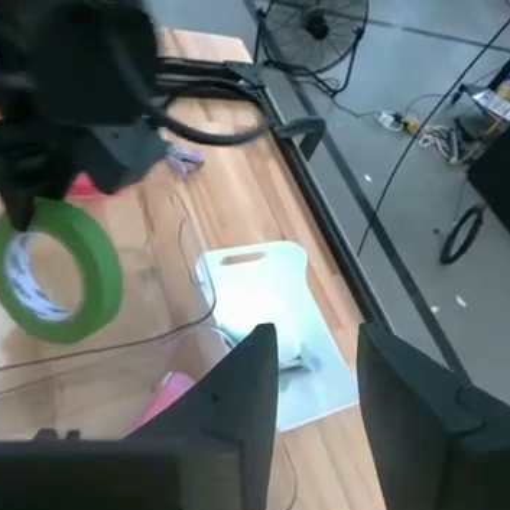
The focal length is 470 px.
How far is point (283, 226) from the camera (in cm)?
67.3
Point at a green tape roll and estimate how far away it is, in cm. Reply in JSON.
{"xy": [59, 325], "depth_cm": 35.7}
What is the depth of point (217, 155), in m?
0.703
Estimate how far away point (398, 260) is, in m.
2.130
